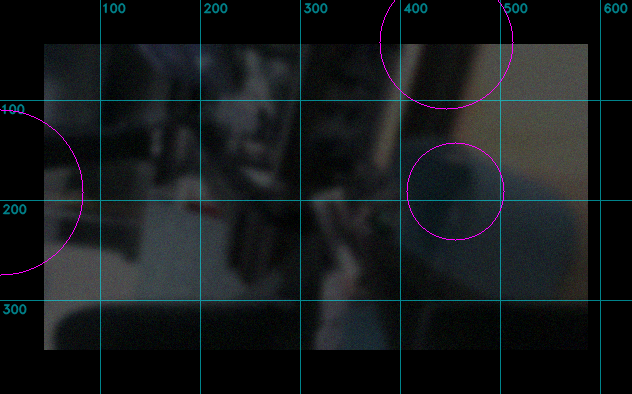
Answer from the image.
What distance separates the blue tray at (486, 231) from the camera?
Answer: 0.11 metres, roughly.
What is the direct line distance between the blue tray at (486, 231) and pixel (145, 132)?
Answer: Roughly 0.42 metres in a straight line.
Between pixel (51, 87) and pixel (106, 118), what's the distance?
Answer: About 0.41 metres apart.
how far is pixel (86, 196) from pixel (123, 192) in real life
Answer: About 0.33 metres, straight-line.
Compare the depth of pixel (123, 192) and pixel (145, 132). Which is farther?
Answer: It's pixel (123, 192).
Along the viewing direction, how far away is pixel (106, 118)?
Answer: 2.61 metres.
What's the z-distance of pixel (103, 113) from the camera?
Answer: It's about 2.60 metres away.
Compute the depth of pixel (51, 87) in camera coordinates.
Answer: About 2.34 metres from the camera.
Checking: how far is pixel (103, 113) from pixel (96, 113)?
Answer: I'd say 0.07 metres.
